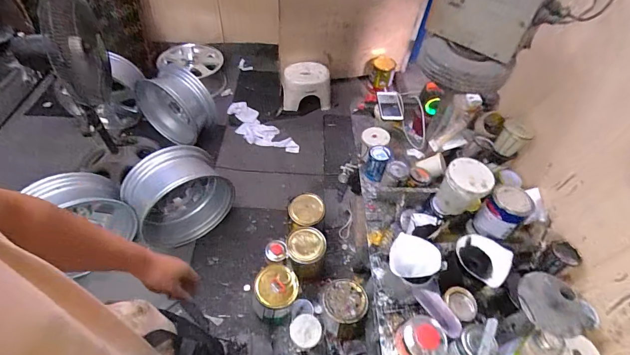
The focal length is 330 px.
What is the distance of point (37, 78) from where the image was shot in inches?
83.04

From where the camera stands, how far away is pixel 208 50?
2.327 meters

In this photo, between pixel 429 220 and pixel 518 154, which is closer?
pixel 429 220

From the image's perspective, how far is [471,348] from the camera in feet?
2.271

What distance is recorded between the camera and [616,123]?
0.799 metres

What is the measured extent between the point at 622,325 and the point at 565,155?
0.440 m

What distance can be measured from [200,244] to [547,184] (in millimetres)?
1373

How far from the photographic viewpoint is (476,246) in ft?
2.660

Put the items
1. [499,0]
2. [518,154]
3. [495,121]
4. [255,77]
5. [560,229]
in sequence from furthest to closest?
[255,77], [495,121], [518,154], [560,229], [499,0]

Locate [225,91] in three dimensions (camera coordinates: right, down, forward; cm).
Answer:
(-58.7, -56.4, 217.4)

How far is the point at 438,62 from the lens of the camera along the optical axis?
86.5 centimetres

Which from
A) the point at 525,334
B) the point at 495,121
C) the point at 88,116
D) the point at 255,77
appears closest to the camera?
the point at 525,334

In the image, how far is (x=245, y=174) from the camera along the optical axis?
6.129 ft

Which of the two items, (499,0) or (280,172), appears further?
(280,172)

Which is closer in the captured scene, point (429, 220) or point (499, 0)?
point (499, 0)

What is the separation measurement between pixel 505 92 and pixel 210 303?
1.374 meters

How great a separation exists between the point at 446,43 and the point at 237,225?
117.1 cm

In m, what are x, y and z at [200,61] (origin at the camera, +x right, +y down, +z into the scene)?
(-0.773, -0.787, 2.235)

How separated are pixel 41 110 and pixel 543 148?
8.668 ft

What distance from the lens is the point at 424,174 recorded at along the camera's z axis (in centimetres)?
107.4

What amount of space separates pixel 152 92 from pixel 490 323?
1847 mm

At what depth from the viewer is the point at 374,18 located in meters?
2.127

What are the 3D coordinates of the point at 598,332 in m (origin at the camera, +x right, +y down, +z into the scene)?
(0.673, 0.367, 0.781)
